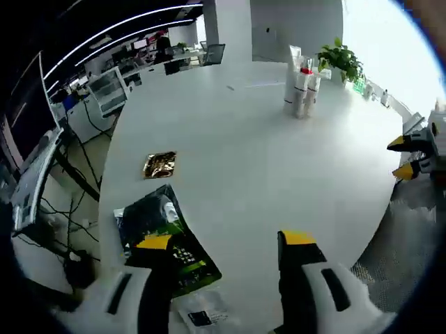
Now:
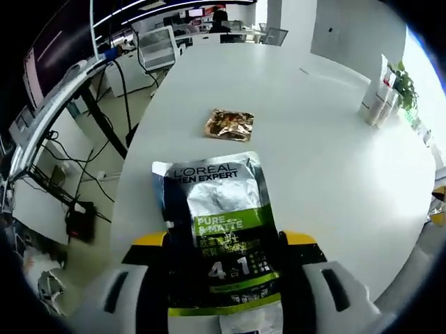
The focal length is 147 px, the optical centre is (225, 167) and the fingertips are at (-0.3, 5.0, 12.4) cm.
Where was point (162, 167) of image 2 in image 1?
[119, 212]
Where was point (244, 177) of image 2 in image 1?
[164, 203]
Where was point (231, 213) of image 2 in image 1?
[161, 228]
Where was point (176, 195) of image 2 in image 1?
[131, 228]
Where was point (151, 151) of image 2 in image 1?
[113, 198]
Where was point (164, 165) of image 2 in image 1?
[120, 210]
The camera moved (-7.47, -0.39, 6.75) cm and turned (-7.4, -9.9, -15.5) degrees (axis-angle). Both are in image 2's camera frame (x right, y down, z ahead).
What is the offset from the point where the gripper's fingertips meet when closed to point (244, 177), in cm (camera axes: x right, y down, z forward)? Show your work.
Same point in image 1: (164, 203)
Lens distortion: too large to triangulate
Estimated depth ≈ 14.8 cm
Right of the camera = (x - centre x) × depth / focal length = (244 - 225) × 14.8 / 147 = 1.9 cm
Down from the camera = (y - centre y) × depth / focal length = (177 - 167) × 14.8 / 147 = 1.0 cm
Offset = (right, down, depth) - fingertips = (1.9, 1.0, 14.8) - (-0.3, 5.0, 12.4) = (2.2, -4.0, 2.4) cm
Would the fingertips close on that exact spot? no
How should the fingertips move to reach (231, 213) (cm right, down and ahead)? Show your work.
Same point in image 1: (161, 228)
Lens distortion: too large to triangulate
Estimated depth ≈ 12.7 cm
Right of the camera ≈ 0.6 cm
Down from the camera ≈ 4.2 cm
Offset = (right, down, depth) - fingertips = (0.6, 4.2, 12.7) - (-0.3, 5.0, 12.4) = (0.9, -0.8, 0.3) cm
Would the fingertips close on that exact spot? yes
